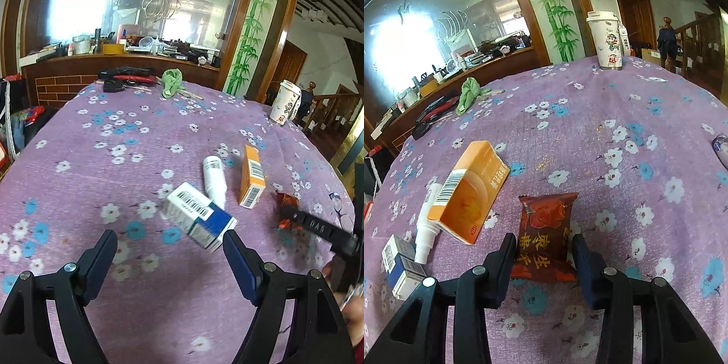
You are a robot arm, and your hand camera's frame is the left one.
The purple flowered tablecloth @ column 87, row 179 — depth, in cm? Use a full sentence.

Seen from the camera, the purple flowered tablecloth @ column 87, row 179 lies at a depth of 21.0 centimetres.

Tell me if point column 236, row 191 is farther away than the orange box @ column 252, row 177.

Yes

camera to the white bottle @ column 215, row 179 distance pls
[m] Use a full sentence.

From where the picture was taken, the white bottle @ column 215, row 179 is about 0.231 metres away.

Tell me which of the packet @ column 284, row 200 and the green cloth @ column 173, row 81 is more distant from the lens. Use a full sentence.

Ranking the packet @ column 284, row 200 and the green cloth @ column 173, row 81 by depth, the farther comes out as the green cloth.

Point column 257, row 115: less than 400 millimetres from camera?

No

